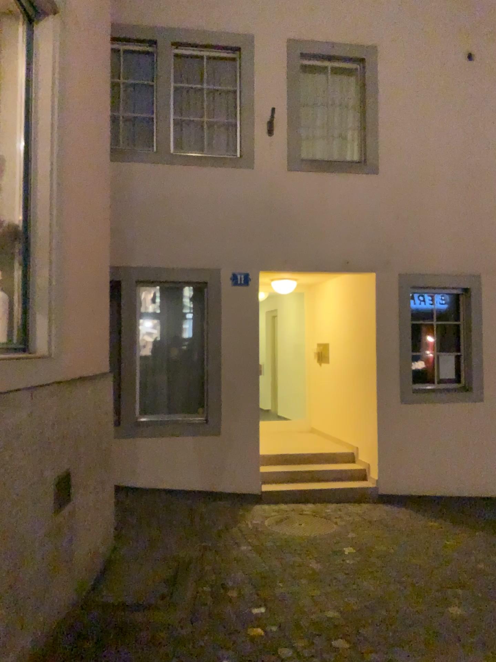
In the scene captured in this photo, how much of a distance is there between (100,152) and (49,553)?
9.47 feet

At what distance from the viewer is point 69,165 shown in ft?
11.8

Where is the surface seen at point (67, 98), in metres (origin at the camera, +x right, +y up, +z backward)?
(-1.17, 1.47, -3.61)

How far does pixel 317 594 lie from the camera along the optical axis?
362 centimetres

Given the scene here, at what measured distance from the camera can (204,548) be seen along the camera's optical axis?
4.47 metres

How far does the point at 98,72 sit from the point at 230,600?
3.81 m

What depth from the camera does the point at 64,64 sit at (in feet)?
11.3

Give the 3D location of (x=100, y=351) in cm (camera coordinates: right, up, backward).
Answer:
(-114, -22, -431)

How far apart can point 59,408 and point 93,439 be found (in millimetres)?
888

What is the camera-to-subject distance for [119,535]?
4637 millimetres

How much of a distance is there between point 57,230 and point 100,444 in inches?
71.7

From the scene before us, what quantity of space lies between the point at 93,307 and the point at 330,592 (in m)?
2.58

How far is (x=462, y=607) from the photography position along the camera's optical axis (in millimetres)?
3518

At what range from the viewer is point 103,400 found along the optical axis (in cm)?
441

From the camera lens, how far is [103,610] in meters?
3.36

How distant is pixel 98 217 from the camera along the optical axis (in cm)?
428

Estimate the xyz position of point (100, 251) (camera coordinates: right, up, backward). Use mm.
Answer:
(-1151, 574, -4352)
